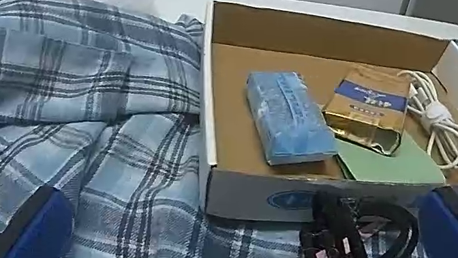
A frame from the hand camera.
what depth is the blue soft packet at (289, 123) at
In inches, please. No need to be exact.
10 in
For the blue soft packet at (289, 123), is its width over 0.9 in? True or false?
True
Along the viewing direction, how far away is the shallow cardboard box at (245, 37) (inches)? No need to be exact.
14 in
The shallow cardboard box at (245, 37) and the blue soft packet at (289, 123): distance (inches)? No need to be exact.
5 in
